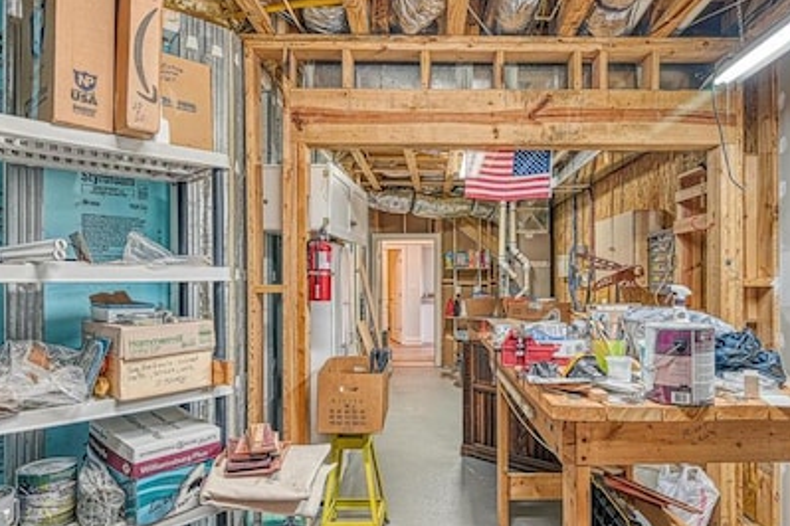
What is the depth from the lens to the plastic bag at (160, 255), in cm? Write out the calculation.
Edge pixels: (122, 255), (210, 261)
True size across the view ≈ 30.9 cm
Size in pixels = √((210 − 122)² + (261 − 255)²) = 88 px
Focal length ≈ 530 px
Distance from the camera = focal length × true size ÷ size in pixels = 530 × 30.9 ÷ 88 = 186.1 cm
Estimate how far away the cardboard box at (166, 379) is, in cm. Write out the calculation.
Edge pixels: (107, 379), (213, 372)
True size across the view ≈ 34.7 cm
Size in pixels = √((213 − 107)² + (379 − 372)²) = 106 px
Distance from the camera = focal length × true size ÷ size in pixels = 530 × 34.7 ÷ 106 = 173.5 cm
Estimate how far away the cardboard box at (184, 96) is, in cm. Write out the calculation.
Edge pixels: (186, 58), (188, 147)
True size across the view ≈ 33.9 cm
Size in pixels = √((188 − 186)² + (147 − 58)²) = 89 px
Distance from the camera = focal length × true size ÷ size in pixels = 530 × 33.9 ÷ 89 = 201.9 cm
